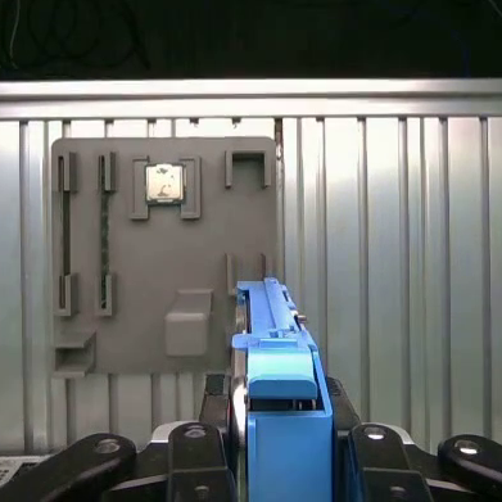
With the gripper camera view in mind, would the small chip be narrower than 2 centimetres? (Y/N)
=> N
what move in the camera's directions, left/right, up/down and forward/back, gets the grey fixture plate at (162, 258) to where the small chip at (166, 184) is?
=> 0.5 centimetres right / 6.8 centimetres up / 1.1 centimetres back
